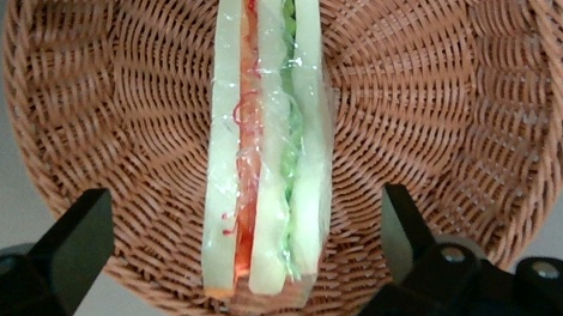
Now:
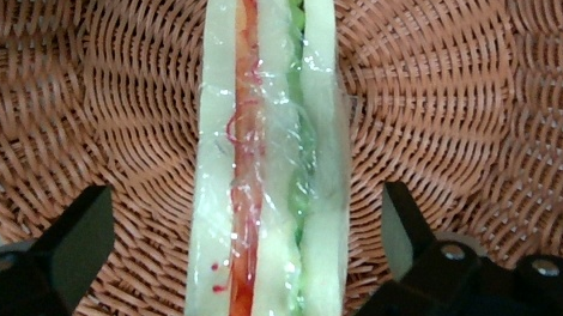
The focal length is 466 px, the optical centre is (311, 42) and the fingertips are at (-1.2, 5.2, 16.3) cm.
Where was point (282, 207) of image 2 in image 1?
[275, 172]
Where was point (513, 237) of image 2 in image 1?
[474, 208]
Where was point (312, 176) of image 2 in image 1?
[299, 150]
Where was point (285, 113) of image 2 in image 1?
[279, 101]
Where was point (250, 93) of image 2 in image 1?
[252, 86]
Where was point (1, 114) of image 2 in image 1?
[48, 105]
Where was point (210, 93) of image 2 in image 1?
[220, 86]
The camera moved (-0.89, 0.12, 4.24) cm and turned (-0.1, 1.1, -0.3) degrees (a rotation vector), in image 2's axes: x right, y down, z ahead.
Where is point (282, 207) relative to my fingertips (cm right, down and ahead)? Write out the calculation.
Same point in image 1: (275, 172)
Lens distortion: small
With the camera's turn undone = (275, 172) rotated by (0.1, -1.1, 0.3) degrees = (265, 171)
Shift in y = 171 - 207 = -36 px
Pixels from centre = 171 - 42 = 129 px
Depth = (focal length * move down - pixels from centre * move ahead) / shift = (466 * 0.12 - 129 * 4.24) / (-36) = (55.92 - 546.96) / (-36) = -491.04 / (-36) = 13.6 cm
Right of the camera = (x - centre x) * depth / focal length = (282 - 311) * 13.6 / 466 = -0.8 cm
Down from the camera = (y - centre y) * depth / focal length = (207 - 42) * 13.6 / 466 = 4.8 cm
From the fingertips = (right, down, depth) - fingertips = (-0.8, 4.8, 13.6) - (-1.2, 5.2, 16.3) = (0.4, -0.4, -2.7) cm
If I closed now, would that point be between the fingertips? maybe
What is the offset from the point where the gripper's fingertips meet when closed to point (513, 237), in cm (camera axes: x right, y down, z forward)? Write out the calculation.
Same point in image 1: (474, 208)
Lens distortion: small
With the camera's turn undone = (474, 208) rotated by (0.1, -1.1, 0.3) degrees = (463, 207)
Shift in x = 463 - 513 = -50 px
Pixels from centre = 463 - 311 = 152 px
Depth = (focal length * move right - pixels from centre * move ahead) / shift = (466 * (-0.89) - 152 * 4.24) / (-50) = (-414.74 - 644.48) / (-50) = -1059.22 / (-50) = 21.2 cm
Right of the camera: about 9.3 cm
Down from the camera: about 9.0 cm
From the fingertips = (right, down, depth) - fingertips = (9.3, 9.0, 21.2) - (-1.2, 5.2, 16.3) = (10.5, 3.8, 4.9) cm
If I closed now, would that point be between the fingertips? no
